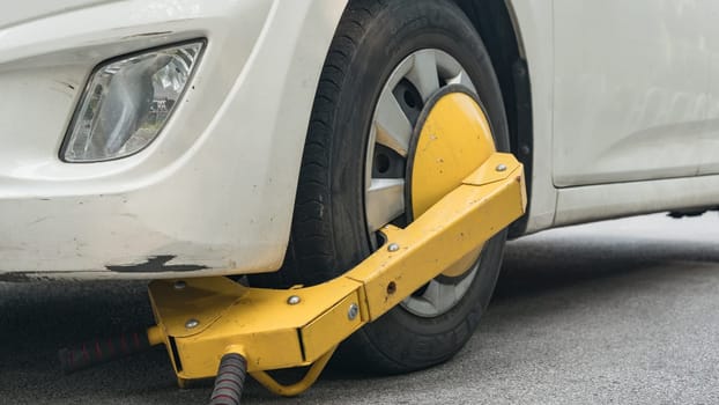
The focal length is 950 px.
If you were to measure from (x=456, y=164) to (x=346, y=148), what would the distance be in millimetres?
303

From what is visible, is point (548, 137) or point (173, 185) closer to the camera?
point (173, 185)

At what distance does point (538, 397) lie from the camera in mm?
1632

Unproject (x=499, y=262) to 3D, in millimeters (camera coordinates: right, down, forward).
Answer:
(305, 129, 2051)

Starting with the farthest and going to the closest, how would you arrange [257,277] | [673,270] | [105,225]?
[673,270]
[257,277]
[105,225]

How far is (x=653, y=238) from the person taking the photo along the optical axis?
4824 millimetres

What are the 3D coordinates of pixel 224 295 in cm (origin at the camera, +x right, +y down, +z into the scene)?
(-22, 15, 157)

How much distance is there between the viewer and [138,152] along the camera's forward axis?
1393 millimetres

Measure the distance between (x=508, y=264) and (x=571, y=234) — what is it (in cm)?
169

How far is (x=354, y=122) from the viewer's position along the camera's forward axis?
1.63 metres

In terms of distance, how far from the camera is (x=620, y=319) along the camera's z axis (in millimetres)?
2424

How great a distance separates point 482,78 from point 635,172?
0.75m

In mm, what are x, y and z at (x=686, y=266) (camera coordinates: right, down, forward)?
(1239, 243, 3586)

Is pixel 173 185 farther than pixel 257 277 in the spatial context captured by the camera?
No

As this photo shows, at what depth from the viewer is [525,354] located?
1986 mm

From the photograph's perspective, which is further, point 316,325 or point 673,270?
point 673,270

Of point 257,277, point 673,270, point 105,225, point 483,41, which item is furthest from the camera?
point 673,270

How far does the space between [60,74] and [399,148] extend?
24.4 inches

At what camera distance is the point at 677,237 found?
15.9 feet

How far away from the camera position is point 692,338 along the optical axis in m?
2.16

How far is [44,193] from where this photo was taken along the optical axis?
1384mm

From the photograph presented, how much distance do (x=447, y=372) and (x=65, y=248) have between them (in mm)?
794

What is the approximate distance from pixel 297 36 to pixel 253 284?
0.46 meters
